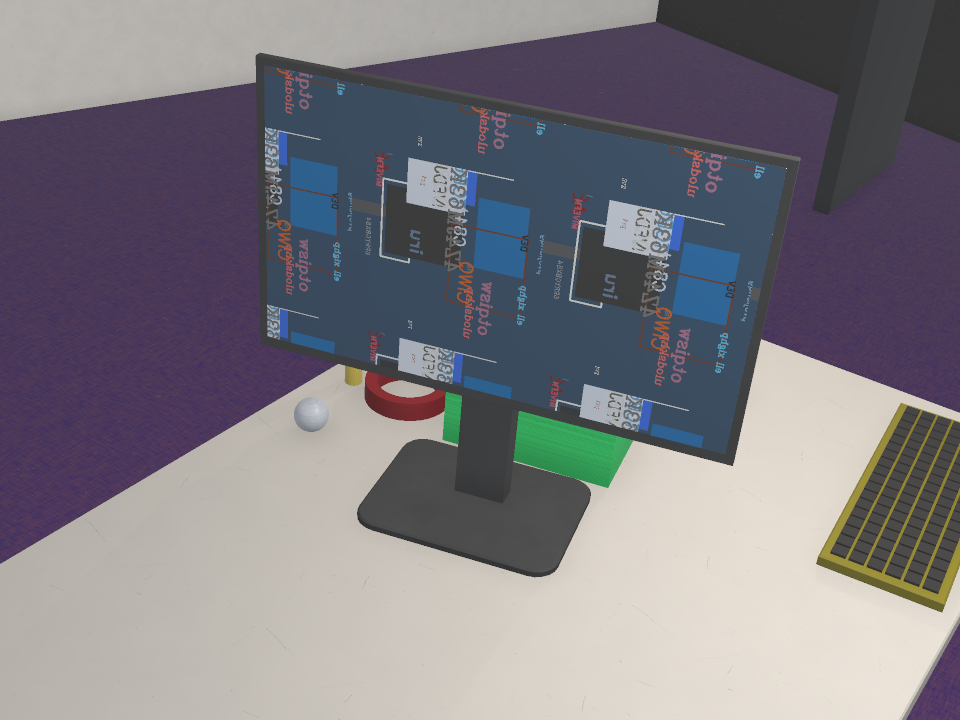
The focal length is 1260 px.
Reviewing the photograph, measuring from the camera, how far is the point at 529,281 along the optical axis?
1.195 metres

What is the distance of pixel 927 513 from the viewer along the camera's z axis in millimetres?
1376

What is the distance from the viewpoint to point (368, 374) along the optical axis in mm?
1520

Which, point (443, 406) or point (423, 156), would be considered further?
point (443, 406)

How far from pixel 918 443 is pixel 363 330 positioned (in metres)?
0.683

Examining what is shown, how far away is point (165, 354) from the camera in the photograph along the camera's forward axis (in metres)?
3.086

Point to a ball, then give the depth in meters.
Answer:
[311, 414], 1.425 meters

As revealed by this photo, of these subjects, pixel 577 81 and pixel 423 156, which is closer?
pixel 423 156

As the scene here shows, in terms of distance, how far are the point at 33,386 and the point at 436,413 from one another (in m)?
1.733

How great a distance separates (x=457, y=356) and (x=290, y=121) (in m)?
0.281

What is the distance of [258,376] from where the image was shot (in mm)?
3033

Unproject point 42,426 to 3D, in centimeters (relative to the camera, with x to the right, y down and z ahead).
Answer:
(-96.7, 14.7, 279.1)

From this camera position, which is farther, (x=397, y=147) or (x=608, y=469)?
(x=608, y=469)

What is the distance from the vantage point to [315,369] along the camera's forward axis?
307.9cm

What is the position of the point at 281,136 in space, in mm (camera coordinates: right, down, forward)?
(-191, -215, 1214)

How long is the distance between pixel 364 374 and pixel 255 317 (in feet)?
5.806

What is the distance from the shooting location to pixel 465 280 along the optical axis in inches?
47.98

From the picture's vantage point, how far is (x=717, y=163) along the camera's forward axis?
1078 millimetres
